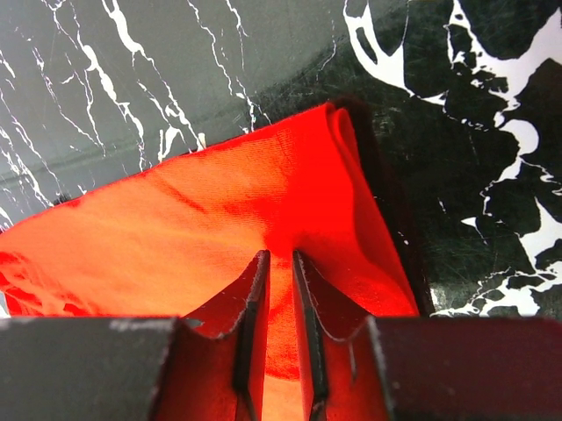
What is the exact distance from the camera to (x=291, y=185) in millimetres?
129

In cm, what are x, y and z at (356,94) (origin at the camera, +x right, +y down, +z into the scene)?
(2.2, -3.8, 10.8)

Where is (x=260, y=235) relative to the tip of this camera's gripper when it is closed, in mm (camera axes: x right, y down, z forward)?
(-9, -10, 3)

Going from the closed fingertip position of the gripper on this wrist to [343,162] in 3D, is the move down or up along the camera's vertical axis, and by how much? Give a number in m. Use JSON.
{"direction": "up", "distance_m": 0.036}

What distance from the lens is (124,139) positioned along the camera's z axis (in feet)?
0.616

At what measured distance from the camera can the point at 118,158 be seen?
199 millimetres

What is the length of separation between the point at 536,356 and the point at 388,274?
0.094 m

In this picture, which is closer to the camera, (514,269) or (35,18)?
(514,269)

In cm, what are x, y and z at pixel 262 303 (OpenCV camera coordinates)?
(-0.7, 2.7, 10.3)

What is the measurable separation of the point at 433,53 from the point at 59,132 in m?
0.232

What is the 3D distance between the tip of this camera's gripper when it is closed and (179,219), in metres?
0.065

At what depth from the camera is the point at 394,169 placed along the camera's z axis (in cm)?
11.1

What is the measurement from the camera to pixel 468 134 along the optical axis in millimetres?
95

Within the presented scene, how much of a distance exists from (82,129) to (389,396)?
0.231 meters

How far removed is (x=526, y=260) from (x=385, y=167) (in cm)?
5.0

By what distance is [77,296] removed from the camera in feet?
1.123

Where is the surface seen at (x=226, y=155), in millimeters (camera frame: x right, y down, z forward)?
(-24, -24, 141)

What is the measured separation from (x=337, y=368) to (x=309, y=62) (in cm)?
9.4

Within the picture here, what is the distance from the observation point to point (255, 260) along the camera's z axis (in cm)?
13.2

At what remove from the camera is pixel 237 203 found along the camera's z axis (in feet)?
0.495

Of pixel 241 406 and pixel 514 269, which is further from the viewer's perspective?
pixel 514 269

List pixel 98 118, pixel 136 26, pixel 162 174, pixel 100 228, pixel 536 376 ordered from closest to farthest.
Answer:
pixel 536 376, pixel 136 26, pixel 162 174, pixel 98 118, pixel 100 228

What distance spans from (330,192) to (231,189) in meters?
0.048

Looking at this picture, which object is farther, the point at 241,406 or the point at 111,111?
the point at 111,111

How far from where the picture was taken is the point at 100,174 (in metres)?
0.218

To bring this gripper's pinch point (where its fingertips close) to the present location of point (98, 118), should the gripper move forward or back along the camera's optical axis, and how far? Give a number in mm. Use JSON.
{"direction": "forward", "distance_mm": 44}

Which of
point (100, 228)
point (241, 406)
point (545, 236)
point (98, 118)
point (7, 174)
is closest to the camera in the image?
point (241, 406)
